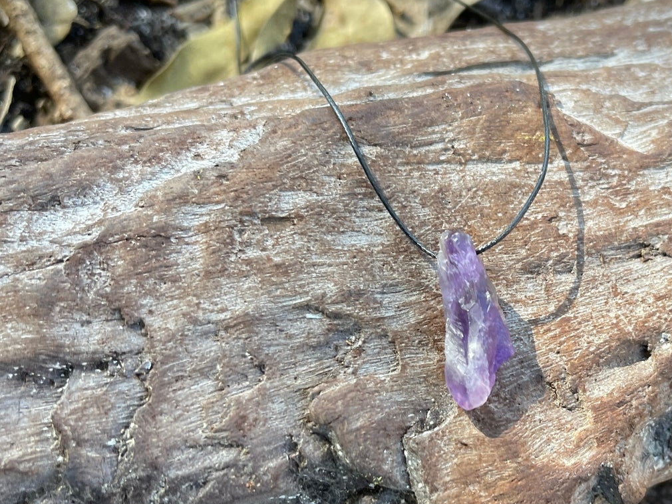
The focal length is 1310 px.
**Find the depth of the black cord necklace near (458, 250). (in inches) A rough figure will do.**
10 inches.

